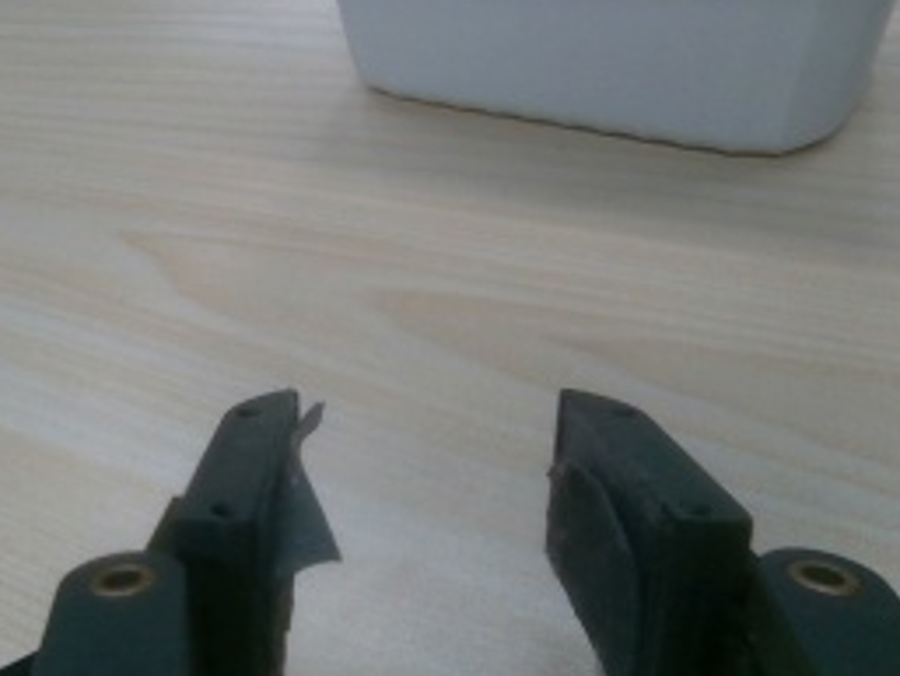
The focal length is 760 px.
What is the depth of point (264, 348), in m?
0.19
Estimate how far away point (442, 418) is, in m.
0.17
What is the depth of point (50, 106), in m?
0.28
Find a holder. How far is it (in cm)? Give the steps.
Pixel: (618, 47)
Endpoints: (355, 66), (870, 66)
Apparent span = 870 - 355 = 515 px
True span ~ 13.7 cm
Distance = focal length * true span / apparent span = 760 * 13.7 / 515 = 20.2 cm
